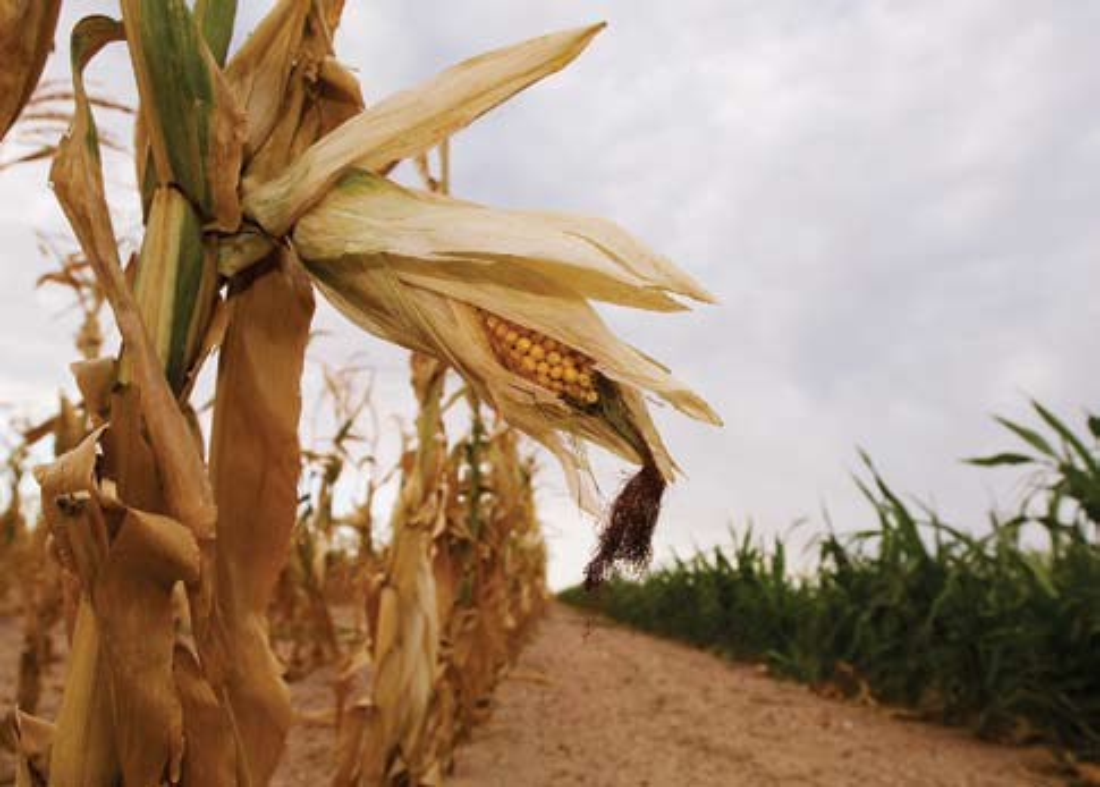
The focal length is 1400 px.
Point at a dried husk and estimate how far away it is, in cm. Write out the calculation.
Position in the image: (411, 125)
Edges: (248, 212), (602, 26)
Size in pixels = sqrt((602 - 248)^2 + (212 - 26)^2) = 400 px
True size: about 19.8 cm
Distance = focal length * true size / size in pixels = 1400 * 19.8 / 400 = 69.3 cm
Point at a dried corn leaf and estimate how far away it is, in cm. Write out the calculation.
Position in the image: (119, 293)
Edges: (73, 30), (200, 611)
Size in pixels = sqrt((200 - 73)^2 + (611 - 30)^2) = 595 px
True size: about 27.8 cm
Distance = focal length * true size / size in pixels = 1400 * 27.8 / 595 = 65.4 cm
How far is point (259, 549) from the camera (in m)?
0.74
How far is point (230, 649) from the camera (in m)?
0.73
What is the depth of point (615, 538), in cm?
68.2
